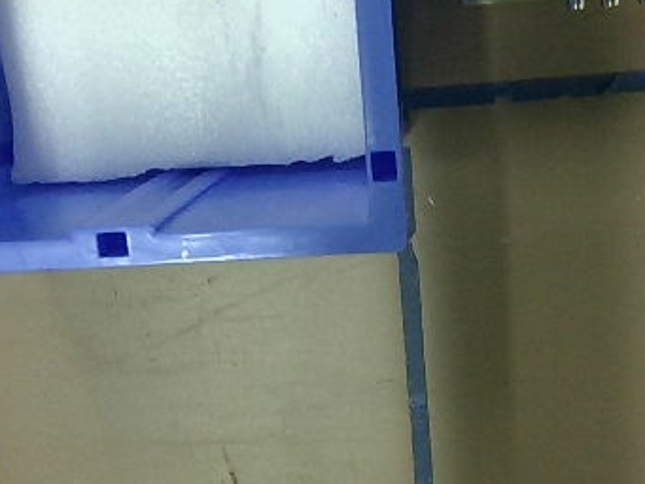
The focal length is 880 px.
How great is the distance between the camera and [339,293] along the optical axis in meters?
0.45

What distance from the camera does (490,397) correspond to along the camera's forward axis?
45.6 centimetres

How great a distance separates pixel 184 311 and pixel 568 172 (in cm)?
20.8

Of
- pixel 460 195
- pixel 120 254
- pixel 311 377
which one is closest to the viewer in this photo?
pixel 120 254

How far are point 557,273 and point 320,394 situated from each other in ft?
0.46

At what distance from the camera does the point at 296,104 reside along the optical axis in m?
0.40

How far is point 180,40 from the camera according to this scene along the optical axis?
0.40 meters

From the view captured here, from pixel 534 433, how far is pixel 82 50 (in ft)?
0.97

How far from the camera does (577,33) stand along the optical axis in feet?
1.35

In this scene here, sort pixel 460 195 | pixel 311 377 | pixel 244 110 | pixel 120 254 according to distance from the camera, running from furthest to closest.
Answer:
pixel 311 377 → pixel 460 195 → pixel 244 110 → pixel 120 254

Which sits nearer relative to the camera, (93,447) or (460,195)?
(460,195)

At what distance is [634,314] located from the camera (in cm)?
43.9

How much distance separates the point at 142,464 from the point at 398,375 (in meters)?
0.15

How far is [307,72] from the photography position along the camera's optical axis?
394 millimetres

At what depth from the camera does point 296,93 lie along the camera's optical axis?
1.301ft

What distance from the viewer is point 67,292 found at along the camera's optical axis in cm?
46.4

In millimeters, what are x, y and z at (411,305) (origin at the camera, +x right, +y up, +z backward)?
(46, -33, -449)

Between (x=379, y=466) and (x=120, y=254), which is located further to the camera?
(x=379, y=466)

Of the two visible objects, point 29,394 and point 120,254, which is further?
point 29,394

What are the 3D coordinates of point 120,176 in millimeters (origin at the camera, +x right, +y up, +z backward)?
(-93, 30, -413)

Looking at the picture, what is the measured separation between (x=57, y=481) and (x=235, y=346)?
127 millimetres

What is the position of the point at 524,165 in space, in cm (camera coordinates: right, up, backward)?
(10.0, 3.8, -42.7)

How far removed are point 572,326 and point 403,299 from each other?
0.09 meters
